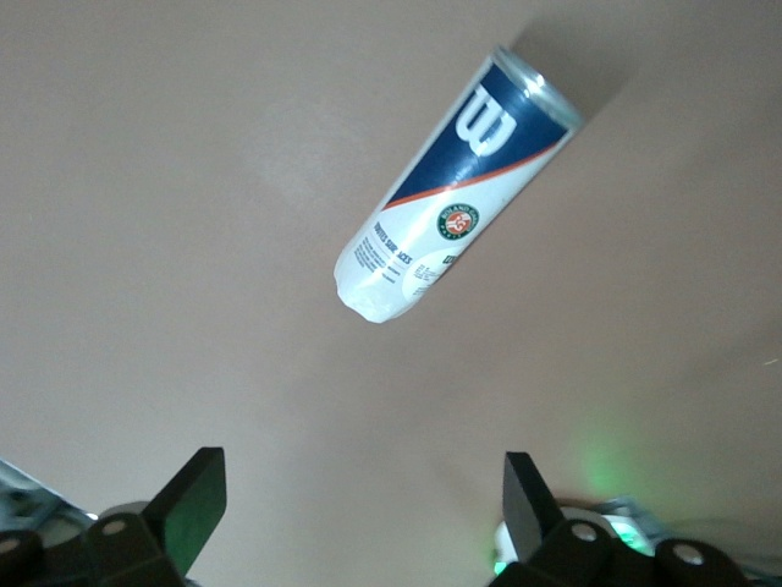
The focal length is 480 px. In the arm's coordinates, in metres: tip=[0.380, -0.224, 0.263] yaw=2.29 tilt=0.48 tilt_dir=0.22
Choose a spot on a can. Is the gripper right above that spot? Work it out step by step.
Can: at (508, 122)
Where the gripper would land: (448, 249)
Error right in the picture ≈ 0.034 m
Error up in the picture ≈ 0.087 m
Picture right, in the arm's axes = (cos(yaw), sin(yaw)) = (cos(2.29), sin(2.29)) = (-0.659, 0.752)
Picture up, in the arm's axes = (-sin(yaw), cos(yaw)) = (-0.752, -0.659)
Move = error right · picture right + error up · picture up = 0.034 · (-0.659, 0.752) + 0.087 · (-0.752, -0.659) = (-0.088, -0.032) m
Target = tip + move = (0.380, -0.224) + (-0.088, -0.032) = (0.292, -0.256) m
Length of the move = √((-0.088)² + (-0.032)²) = 0.094 m
Lined up (within 0.02 m)? 0.094 ≥ 0.02, so no
